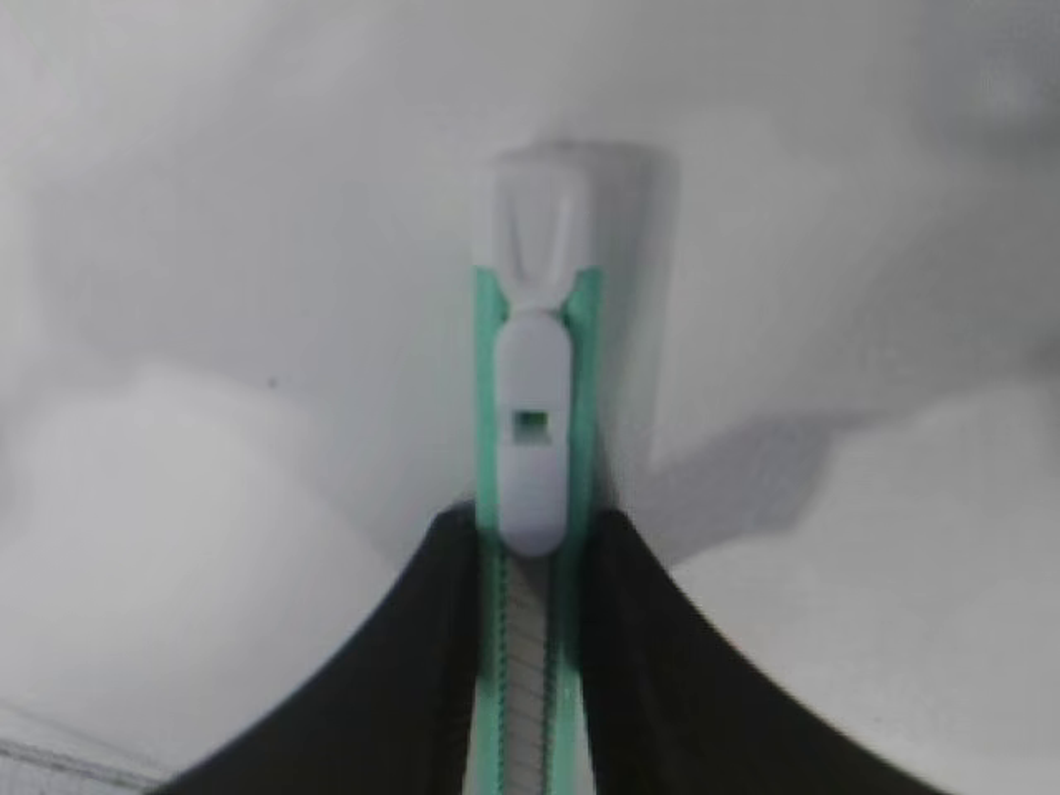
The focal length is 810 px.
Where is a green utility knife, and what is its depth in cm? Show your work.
Pixel: (535, 274)
Edge pixels: (477, 470), (592, 470)
Span in the image = 592 − 477 = 115 px
Physical span ≈ 1.5 cm
Depth = focal length × physical span / span in the image = 810 × 1.5 / 115 = 10.6 cm
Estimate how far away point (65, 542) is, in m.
0.123
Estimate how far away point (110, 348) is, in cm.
11.2
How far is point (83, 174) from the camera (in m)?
0.104
